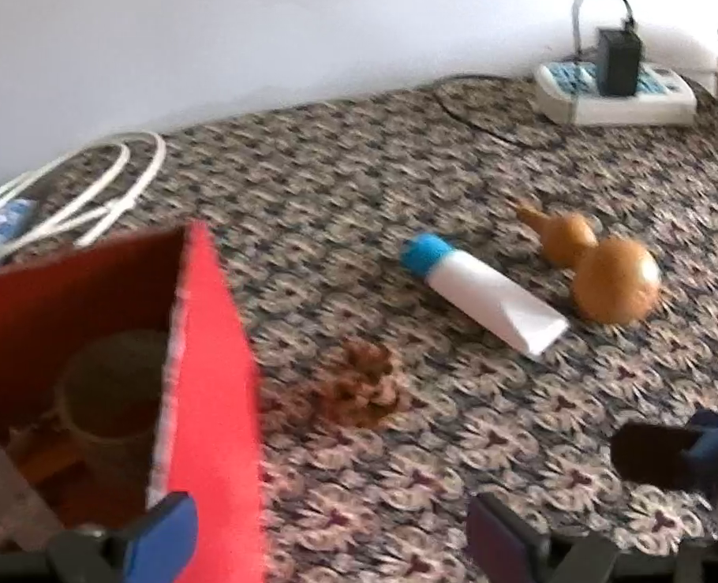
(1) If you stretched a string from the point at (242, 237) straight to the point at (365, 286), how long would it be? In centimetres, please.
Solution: roughly 12.6 centimetres
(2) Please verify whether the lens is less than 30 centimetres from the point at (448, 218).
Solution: no
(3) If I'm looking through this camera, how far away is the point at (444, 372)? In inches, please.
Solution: roughly 14.0 inches
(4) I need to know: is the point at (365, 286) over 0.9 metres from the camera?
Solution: no
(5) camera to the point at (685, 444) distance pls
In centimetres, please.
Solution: roughly 13.5 centimetres
